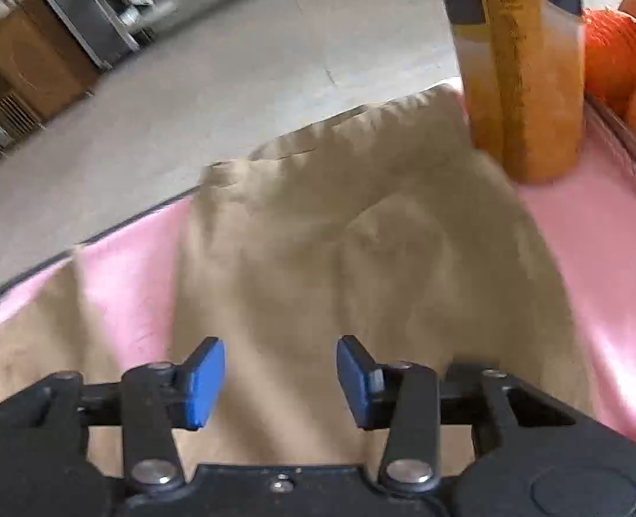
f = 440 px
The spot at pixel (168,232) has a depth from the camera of 31.0 cm.
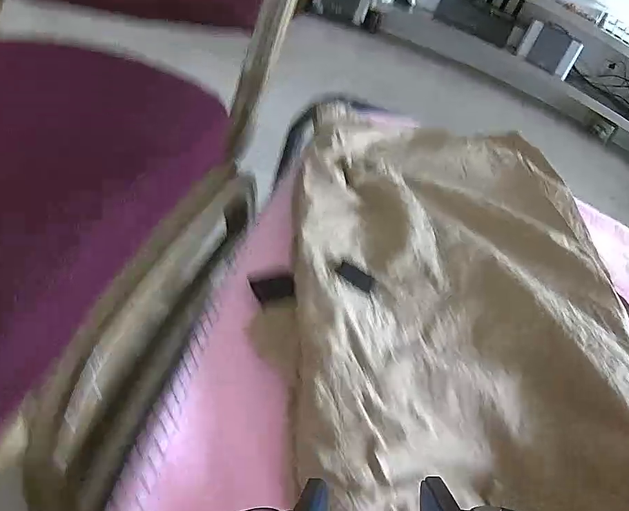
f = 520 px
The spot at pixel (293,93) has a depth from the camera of 145.4 cm.
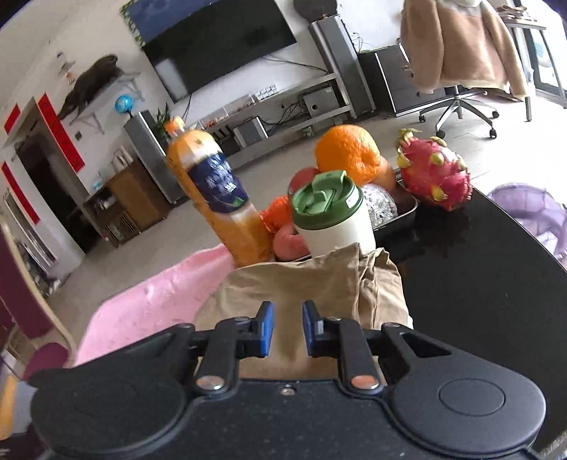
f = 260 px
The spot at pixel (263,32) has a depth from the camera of 157.6 cm.
